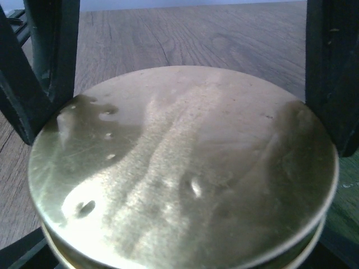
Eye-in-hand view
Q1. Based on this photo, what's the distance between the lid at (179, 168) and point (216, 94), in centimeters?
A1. around 3.3 centimeters

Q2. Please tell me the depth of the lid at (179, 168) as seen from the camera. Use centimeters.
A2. around 5.2 centimeters

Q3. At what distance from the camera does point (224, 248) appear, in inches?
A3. around 1.5 inches

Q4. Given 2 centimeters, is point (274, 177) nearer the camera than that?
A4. no

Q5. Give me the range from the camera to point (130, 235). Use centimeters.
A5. around 4.1 centimeters

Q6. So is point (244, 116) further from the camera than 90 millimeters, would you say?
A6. no

